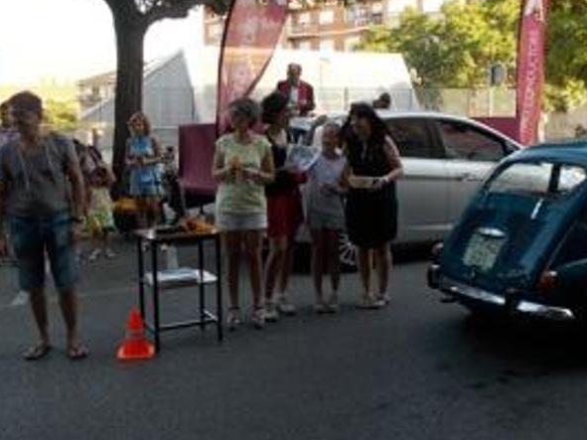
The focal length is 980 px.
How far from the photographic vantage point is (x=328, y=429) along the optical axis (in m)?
5.20

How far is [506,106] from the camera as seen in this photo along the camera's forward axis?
84.6ft

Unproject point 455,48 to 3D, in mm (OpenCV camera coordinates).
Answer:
(9545, -10133, 57433)

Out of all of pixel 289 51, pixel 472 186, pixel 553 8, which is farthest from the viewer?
pixel 289 51

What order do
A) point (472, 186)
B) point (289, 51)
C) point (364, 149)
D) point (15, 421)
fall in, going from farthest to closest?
point (289, 51), point (472, 186), point (364, 149), point (15, 421)

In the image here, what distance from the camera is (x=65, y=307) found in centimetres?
668

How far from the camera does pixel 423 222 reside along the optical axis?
395 inches

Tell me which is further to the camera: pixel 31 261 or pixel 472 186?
pixel 472 186

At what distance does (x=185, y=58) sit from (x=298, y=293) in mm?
21948

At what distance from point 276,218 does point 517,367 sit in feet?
7.42

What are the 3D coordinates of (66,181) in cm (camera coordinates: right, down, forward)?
(-150, -25, 649)

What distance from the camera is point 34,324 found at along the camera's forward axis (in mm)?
7985

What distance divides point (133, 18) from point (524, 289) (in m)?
9.57

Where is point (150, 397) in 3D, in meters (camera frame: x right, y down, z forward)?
(-0.84, 1.05, 5.82)

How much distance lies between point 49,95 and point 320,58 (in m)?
35.0

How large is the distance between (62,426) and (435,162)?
5629mm

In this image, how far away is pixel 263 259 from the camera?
8874mm

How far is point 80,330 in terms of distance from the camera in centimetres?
765

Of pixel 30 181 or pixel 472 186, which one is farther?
pixel 472 186

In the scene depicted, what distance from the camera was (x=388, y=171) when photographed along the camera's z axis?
7.78 meters

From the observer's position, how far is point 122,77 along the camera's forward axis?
574 inches

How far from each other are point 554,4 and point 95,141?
10793mm

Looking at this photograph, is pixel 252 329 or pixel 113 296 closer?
pixel 252 329
